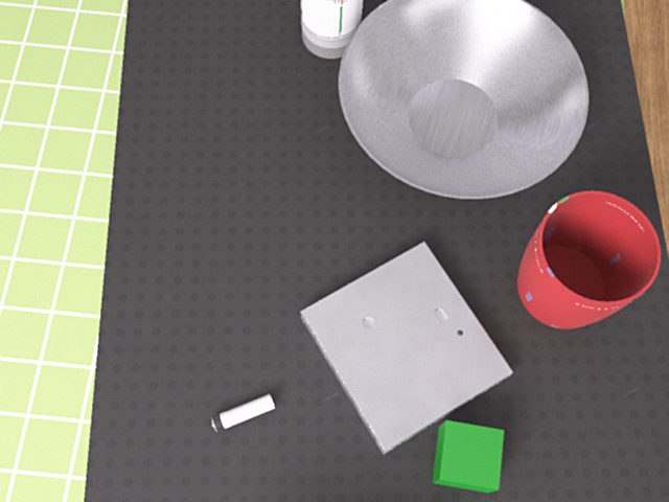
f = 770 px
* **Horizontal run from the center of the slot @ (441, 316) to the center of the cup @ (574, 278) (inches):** 4.0
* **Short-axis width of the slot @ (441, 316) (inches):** 0.3
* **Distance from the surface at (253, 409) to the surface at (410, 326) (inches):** 5.0
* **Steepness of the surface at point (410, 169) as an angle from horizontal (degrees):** 41
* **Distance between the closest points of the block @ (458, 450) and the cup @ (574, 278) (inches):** 3.5
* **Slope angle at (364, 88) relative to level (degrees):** 41
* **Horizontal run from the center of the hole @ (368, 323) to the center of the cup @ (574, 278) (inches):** 6.0
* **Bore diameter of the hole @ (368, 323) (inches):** 0.3
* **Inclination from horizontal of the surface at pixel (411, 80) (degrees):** 34
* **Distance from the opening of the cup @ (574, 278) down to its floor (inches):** 3.3
